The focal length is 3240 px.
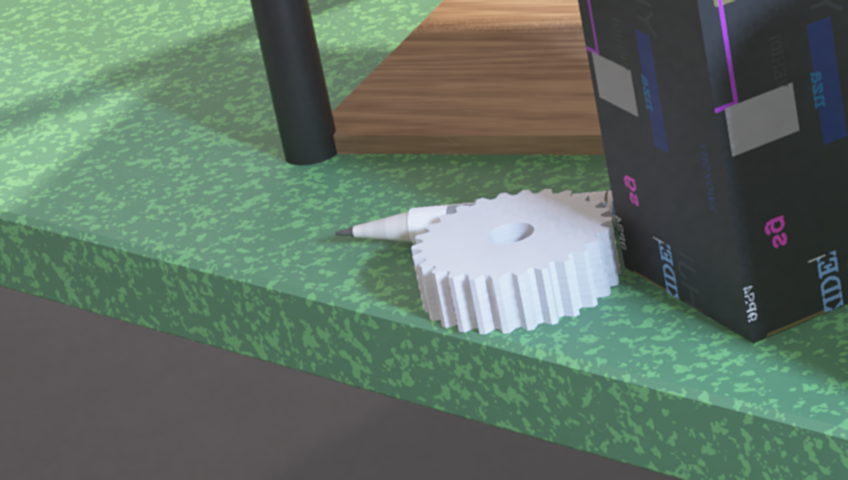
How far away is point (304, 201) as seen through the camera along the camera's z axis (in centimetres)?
100.3

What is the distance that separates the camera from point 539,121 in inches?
39.71

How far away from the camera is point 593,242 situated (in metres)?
0.896

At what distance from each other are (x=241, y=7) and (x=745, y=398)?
0.391 meters

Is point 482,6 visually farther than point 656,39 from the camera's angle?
Yes

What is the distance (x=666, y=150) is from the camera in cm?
86.5

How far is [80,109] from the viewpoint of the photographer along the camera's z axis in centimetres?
111.0

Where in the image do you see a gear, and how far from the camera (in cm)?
[516, 261], 89.4 cm

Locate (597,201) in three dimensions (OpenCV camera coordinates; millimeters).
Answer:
(49, -11, 920)

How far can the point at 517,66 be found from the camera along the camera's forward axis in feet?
3.457

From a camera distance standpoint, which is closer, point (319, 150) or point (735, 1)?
point (735, 1)

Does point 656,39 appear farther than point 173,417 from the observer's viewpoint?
No

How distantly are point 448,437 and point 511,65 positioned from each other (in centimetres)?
110.1

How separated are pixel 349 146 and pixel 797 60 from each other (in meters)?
0.226

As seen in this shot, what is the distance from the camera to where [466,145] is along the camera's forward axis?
3.317 feet

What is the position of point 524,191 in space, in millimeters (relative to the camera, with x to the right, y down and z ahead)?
(29, -14, 936)

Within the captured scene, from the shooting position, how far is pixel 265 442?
2183mm

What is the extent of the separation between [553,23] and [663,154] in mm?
221
